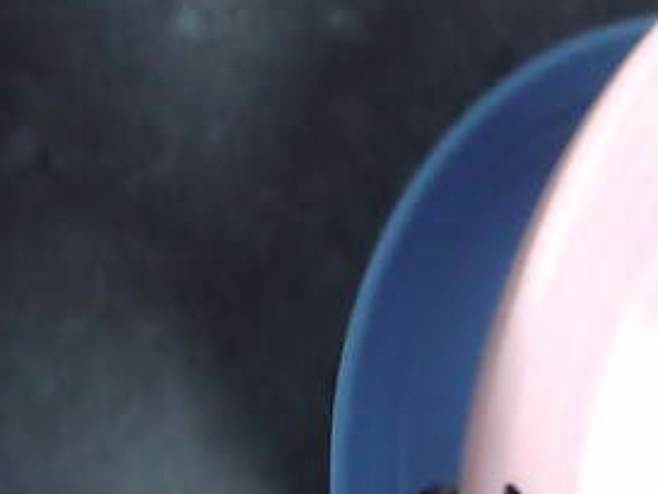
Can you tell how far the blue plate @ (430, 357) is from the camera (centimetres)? 22.2 cm
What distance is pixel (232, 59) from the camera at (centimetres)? 24.7 cm
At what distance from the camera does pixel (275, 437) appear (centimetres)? 23.2 cm
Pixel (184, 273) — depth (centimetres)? 23.4 cm
